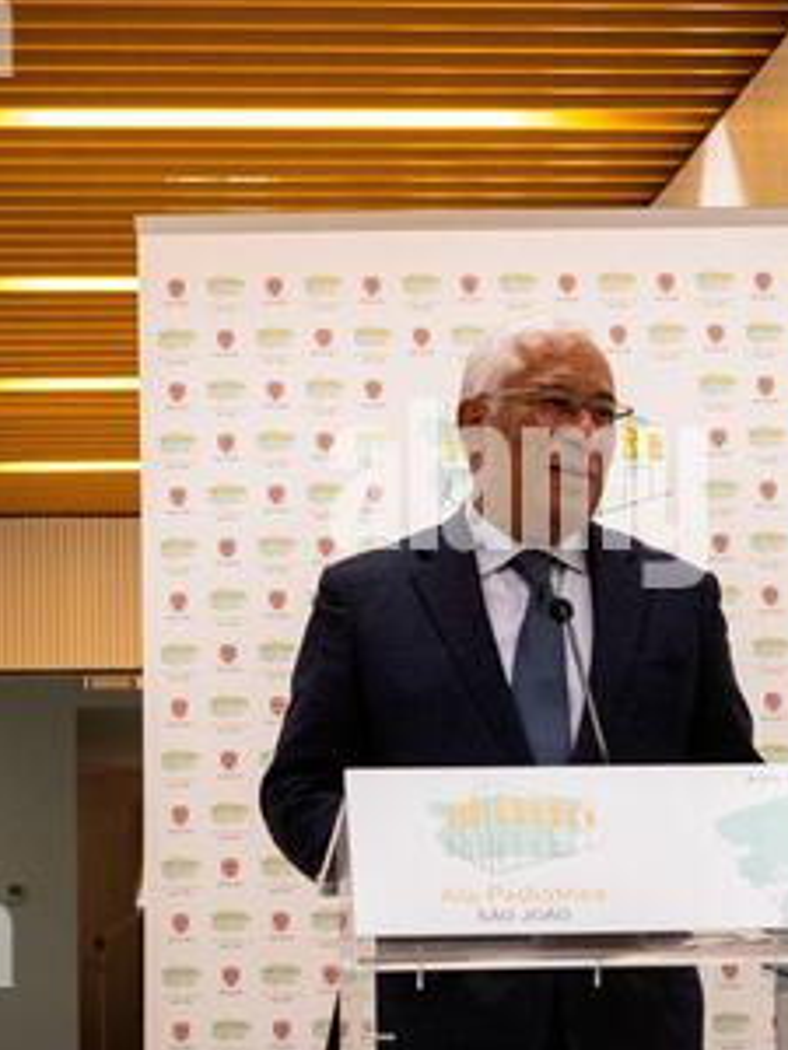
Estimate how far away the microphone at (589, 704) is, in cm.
347.8
